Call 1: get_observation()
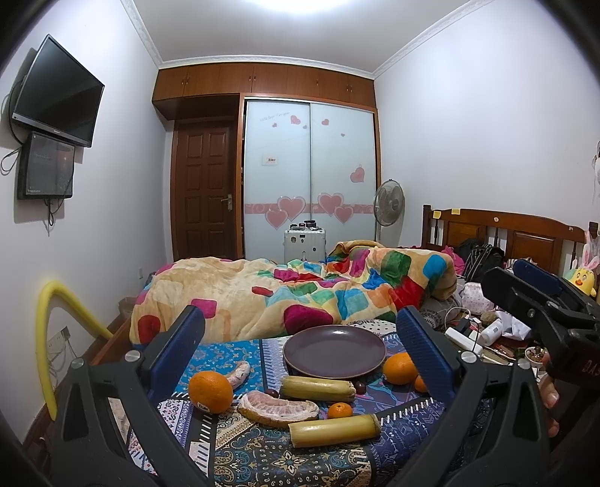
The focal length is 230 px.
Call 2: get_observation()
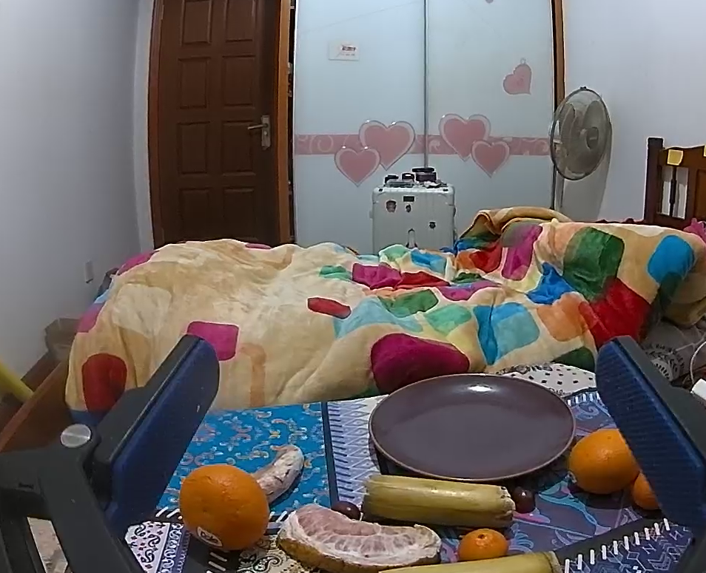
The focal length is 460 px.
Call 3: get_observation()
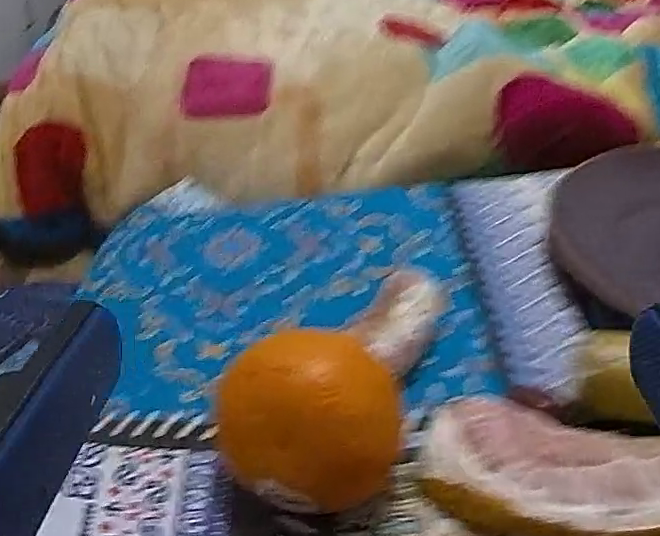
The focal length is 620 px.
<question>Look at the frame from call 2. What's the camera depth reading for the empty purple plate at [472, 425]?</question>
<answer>0.43 m or so.</answer>
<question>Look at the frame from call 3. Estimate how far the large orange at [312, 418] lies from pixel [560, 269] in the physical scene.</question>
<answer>0.18 m or so.</answer>
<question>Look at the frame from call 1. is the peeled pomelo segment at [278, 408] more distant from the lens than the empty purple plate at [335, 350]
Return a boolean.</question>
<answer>False</answer>
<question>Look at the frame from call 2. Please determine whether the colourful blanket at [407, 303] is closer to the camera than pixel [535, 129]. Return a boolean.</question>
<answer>True</answer>
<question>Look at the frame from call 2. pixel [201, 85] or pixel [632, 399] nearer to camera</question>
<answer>Closer: pixel [632, 399]</answer>
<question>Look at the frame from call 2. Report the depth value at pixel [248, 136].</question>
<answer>That's 2.68 m.</answer>
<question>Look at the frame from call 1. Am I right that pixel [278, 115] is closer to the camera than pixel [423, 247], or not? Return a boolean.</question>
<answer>False</answer>
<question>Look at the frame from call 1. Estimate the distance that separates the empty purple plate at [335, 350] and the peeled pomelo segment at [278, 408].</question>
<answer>Roughly 0.20 m in a straight line.</answer>
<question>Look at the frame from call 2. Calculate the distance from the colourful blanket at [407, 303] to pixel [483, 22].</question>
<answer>Looks like 1.91 m.</answer>
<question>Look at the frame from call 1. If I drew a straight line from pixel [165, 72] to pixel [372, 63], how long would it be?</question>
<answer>Estimated: 2.35 m.</answer>
